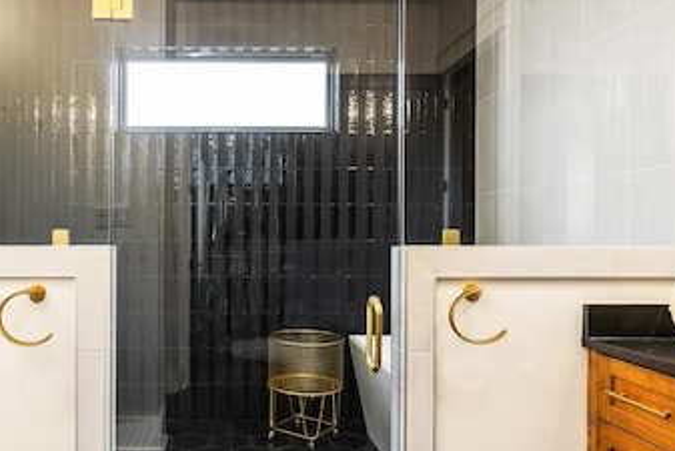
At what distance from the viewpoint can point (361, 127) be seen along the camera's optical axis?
2.03 metres

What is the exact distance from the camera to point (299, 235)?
6.89 ft

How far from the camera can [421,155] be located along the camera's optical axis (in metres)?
1.95

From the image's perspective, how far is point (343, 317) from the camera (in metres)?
2.12

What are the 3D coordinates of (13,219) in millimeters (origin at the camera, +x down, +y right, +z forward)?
(-16, -899, 1558)

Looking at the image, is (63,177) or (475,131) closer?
(63,177)

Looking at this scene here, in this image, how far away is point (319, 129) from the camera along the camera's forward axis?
2056 mm

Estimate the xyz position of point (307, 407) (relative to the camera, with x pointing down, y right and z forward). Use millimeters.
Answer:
(630, -113, 2079)

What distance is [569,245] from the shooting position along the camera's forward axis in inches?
71.1

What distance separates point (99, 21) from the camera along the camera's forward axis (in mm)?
1676

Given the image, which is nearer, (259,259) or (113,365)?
(113,365)

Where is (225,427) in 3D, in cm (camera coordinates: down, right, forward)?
(69, -39, 202)

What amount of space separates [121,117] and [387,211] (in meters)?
0.90

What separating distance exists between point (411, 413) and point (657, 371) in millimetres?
592

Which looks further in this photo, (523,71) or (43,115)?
(523,71)

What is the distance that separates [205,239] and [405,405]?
2.73 feet

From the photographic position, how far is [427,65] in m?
1.98

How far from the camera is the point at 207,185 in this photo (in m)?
1.95

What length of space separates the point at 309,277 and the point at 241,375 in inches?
16.4

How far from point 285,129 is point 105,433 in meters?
1.10

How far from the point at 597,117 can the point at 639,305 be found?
2.03ft
